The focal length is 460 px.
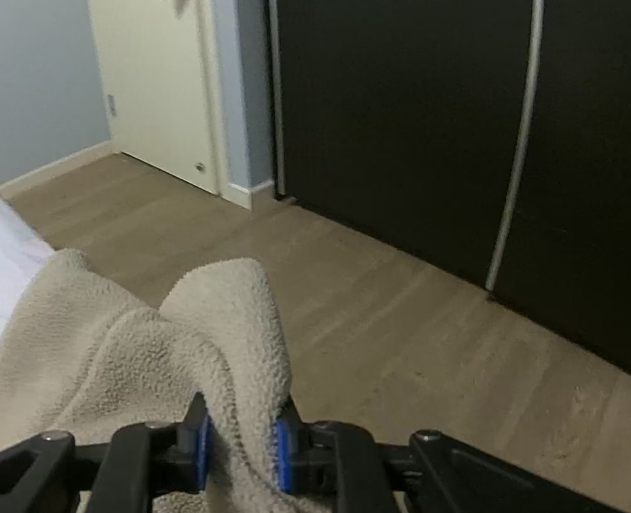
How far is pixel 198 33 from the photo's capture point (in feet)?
4.13

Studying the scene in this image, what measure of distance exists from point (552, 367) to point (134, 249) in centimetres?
122.9

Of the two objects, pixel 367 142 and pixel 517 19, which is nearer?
pixel 517 19

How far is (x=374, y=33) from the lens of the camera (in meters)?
1.07

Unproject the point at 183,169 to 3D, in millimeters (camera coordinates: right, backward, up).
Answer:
(-475, -1645, 324)

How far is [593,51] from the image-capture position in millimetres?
766

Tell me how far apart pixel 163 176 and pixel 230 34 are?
0.74 metres

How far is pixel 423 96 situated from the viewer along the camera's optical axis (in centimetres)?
108.4

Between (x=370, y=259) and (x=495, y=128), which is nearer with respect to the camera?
(x=495, y=128)

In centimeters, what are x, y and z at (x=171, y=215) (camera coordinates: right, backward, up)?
(-48.2, -152.5, 14.4)

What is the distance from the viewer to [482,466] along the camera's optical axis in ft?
0.25

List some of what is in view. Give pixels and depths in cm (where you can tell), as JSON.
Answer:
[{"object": "cream door", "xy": [152, 25], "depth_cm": 135.4}, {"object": "wooden floor", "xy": [377, 307], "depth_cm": 119.1}, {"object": "fleece garment", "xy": [152, 345]}, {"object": "dark wardrobe", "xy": [440, 56], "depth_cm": 100.2}]

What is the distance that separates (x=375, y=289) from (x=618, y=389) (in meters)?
0.72

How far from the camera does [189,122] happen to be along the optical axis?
1.51m

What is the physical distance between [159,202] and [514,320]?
1.23 metres

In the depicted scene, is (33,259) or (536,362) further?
(536,362)

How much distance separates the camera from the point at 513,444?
2.831ft

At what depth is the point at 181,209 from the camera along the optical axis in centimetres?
155.9
